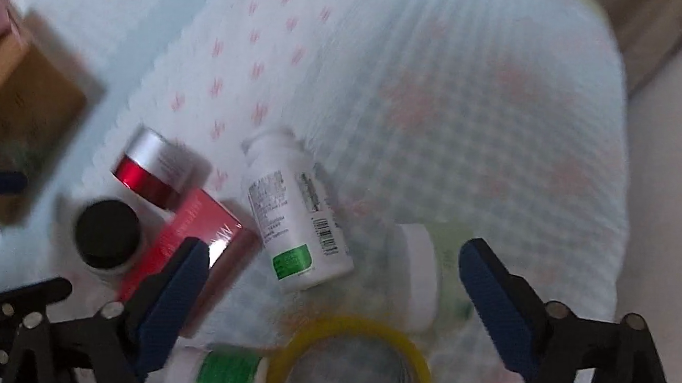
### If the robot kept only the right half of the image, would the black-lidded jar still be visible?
no

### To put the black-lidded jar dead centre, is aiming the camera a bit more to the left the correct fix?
yes

